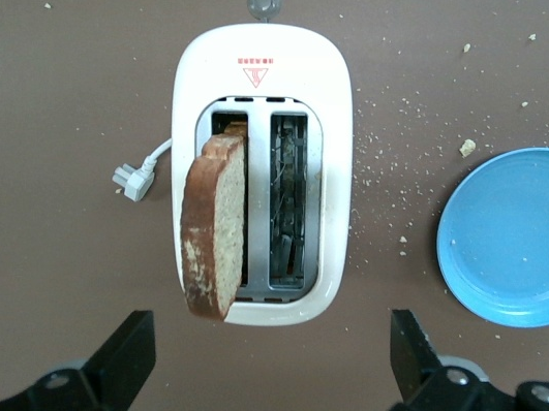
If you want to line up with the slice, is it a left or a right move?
left
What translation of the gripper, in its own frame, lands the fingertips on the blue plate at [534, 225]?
right by 26.7cm, down by 2.6cm, forward by 27.1cm
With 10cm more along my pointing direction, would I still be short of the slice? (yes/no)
no
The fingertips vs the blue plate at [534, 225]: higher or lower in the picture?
lower
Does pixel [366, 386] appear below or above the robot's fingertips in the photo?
below
